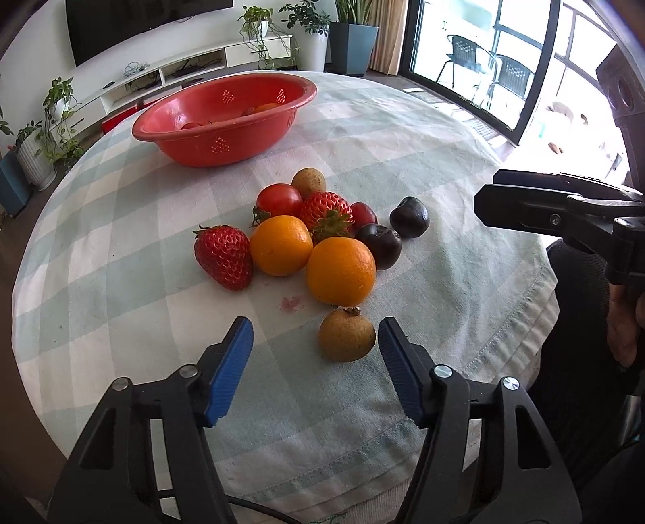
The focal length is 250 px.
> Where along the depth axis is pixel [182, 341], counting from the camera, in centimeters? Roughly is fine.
13 cm.
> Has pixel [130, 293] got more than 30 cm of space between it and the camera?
Nope.
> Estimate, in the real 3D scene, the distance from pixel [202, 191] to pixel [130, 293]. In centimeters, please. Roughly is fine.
11 cm.
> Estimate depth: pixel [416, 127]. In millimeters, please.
278 mm.
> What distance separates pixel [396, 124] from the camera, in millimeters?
279 mm.
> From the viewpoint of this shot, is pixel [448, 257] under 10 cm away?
Nope.
